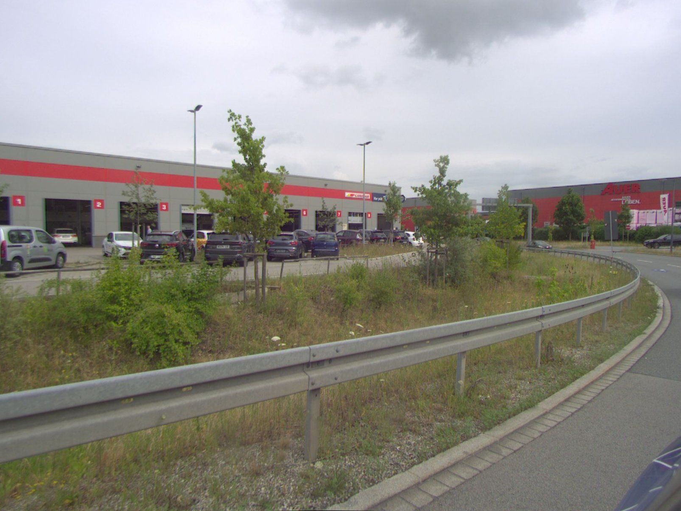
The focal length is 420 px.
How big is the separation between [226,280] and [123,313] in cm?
395

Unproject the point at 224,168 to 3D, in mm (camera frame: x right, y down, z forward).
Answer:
(-3663, -2632, 13206)

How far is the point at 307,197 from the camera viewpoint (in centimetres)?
4557

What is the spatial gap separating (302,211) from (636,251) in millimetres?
33760

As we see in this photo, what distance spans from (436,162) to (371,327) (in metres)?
8.69

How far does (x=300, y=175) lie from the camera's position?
44.8 metres

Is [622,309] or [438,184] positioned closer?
[622,309]

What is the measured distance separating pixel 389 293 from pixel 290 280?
4301 mm

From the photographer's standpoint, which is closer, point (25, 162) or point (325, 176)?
point (25, 162)

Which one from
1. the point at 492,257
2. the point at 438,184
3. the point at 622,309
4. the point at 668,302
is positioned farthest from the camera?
the point at 492,257

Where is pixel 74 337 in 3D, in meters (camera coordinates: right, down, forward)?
(-6.47, 1.93, 10.11)

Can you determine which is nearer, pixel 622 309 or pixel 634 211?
pixel 622 309

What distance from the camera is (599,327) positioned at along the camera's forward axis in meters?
8.98

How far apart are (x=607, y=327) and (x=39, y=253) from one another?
61.9 ft

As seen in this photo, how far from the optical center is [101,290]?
10.4 metres

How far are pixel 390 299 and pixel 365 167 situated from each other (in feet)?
58.6

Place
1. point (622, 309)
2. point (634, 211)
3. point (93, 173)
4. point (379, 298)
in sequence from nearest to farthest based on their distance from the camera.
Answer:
point (622, 309) → point (379, 298) → point (93, 173) → point (634, 211)

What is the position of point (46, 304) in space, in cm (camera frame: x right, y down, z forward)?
(-725, 116, 1022)

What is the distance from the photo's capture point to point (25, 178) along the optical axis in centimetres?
2890

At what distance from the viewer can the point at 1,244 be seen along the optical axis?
1439cm

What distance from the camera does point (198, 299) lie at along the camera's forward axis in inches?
451

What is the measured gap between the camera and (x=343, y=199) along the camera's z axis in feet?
161

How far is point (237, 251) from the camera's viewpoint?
19575mm
